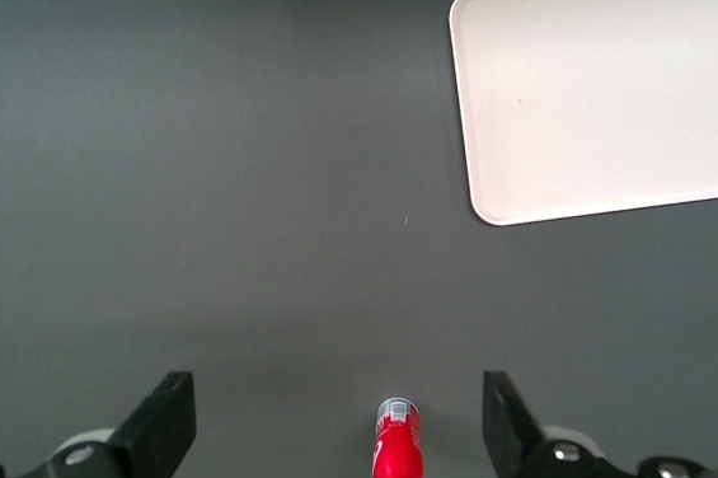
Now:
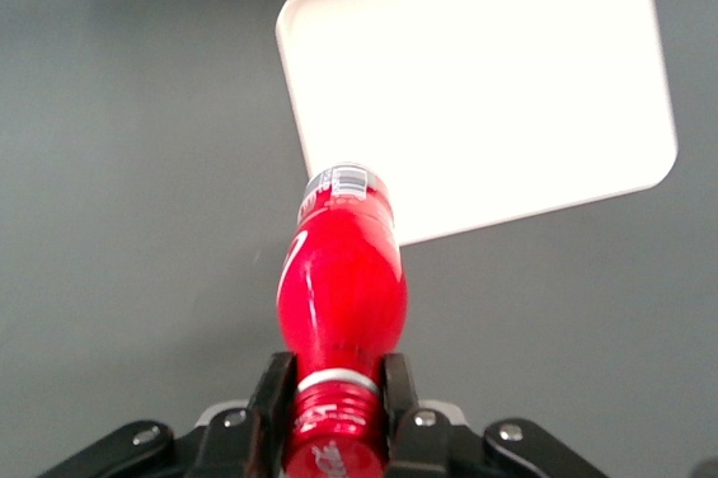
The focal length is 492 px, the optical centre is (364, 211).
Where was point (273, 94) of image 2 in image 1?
[438, 77]
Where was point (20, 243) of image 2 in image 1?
[209, 191]
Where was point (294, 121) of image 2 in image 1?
[454, 103]
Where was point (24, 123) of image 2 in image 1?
[222, 89]
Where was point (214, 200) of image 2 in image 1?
[376, 168]
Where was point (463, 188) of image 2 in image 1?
[603, 176]
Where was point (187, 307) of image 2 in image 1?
[343, 259]
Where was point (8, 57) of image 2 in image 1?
[214, 32]
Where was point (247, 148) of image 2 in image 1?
[410, 124]
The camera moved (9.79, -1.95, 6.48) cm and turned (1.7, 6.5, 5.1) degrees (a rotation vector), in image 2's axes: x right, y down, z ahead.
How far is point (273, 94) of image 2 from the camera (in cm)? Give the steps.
Match in image 1: (438, 77)
Lens distortion: small
Corrected for the turn = (438, 77) rotated by (-1.7, -6.5, -5.1) degrees = (370, 90)
Parallax in x = 370 − 273 = 97 px
Pixels from centre = 370 − 364 = 6 px
Depth = (focal length × move right − pixels from centre × move ahead) / parallax = (492 × 9.79 − 6 × 6.48) / 97 = (4816.68 − 38.88) / 97 = 4777.8 / 97 = 49.3 cm
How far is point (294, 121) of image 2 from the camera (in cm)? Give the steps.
Match in image 1: (454, 103)
Lens distortion: small
Corrected for the turn = (454, 103) rotated by (-1.7, -6.5, -5.1) degrees = (388, 115)
Parallax in x = 388 − 294 = 94 px
Pixels from centre = 388 − 364 = 24 px
Depth = (focal length × move right − pixels from centre × move ahead) / parallax = (492 × 9.79 − 24 × 6.48) / 94 = (4816.68 − 155.52) / 94 = 4661.16 / 94 = 49.6 cm
